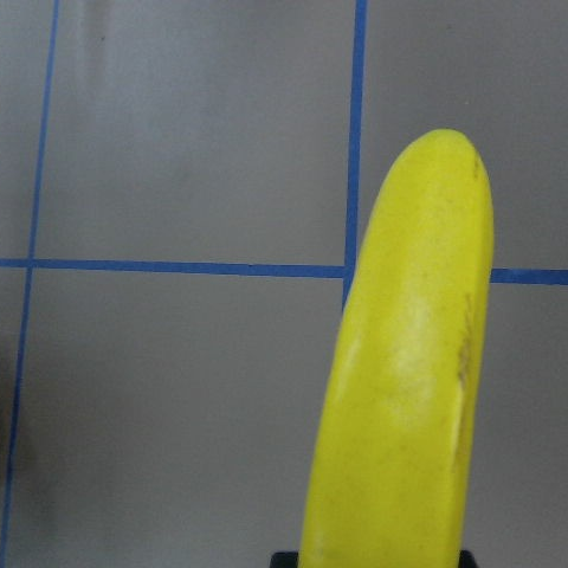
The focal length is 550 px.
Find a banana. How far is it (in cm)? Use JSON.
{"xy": [385, 508], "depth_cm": 11.9}
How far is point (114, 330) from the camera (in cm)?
56.7
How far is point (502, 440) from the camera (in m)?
0.369
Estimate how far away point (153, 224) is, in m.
0.552
